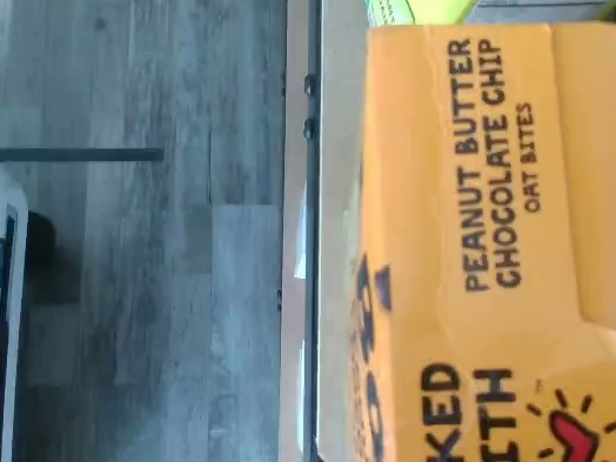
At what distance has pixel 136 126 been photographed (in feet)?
3.40

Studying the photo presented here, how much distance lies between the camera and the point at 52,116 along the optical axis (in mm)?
1035

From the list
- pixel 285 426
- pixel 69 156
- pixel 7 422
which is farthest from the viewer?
pixel 69 156

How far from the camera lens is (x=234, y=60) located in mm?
1063

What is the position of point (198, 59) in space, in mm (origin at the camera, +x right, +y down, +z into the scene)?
(-161, -252, 1062)

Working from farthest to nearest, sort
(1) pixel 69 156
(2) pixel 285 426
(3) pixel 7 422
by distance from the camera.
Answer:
(1) pixel 69 156
(2) pixel 285 426
(3) pixel 7 422

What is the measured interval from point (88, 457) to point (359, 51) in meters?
0.80

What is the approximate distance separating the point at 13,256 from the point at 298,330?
0.35 m

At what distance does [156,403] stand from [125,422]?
0.05m

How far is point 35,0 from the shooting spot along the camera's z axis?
1075mm

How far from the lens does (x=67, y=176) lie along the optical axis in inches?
40.01

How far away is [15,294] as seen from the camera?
71.6 centimetres

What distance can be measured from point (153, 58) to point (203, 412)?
513mm

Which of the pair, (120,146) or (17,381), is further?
(120,146)

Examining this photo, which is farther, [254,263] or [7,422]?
[254,263]

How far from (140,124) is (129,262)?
7.96 inches

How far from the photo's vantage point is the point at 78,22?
1069 millimetres

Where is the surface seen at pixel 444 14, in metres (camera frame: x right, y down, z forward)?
(0.040, -0.063, 0.208)

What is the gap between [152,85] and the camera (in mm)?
1051

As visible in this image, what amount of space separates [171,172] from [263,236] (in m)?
0.16

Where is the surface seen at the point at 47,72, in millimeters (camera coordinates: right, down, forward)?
(-373, -227, 1051)

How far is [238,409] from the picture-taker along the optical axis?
94.9cm
